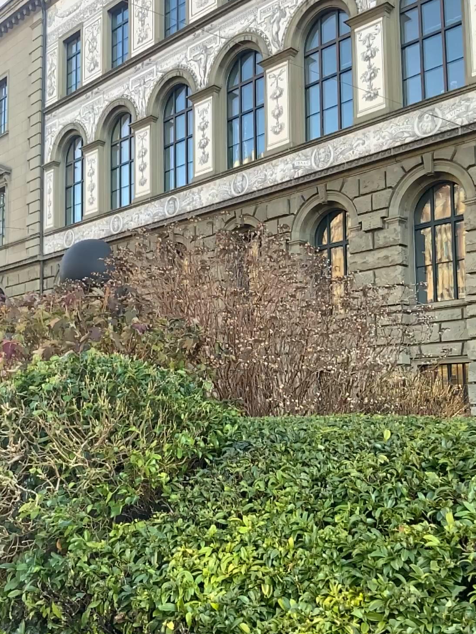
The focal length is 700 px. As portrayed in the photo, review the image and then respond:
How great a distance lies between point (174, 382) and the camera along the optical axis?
4.64 meters

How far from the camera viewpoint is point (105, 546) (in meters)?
3.57

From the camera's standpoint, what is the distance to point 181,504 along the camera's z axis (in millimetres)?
3766

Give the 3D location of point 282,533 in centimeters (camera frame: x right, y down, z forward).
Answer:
(20, 100, 317)

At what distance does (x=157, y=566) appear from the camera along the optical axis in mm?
3294

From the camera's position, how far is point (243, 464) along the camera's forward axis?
3981mm

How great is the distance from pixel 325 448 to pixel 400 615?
148 cm

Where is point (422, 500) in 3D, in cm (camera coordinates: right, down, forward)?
(81, 81, 303)

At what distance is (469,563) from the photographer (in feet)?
8.44

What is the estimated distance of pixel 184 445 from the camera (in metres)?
4.23

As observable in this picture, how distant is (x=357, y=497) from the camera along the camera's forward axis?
325cm

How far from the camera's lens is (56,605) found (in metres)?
3.54

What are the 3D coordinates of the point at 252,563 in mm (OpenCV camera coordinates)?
(65, 1088, 3045)
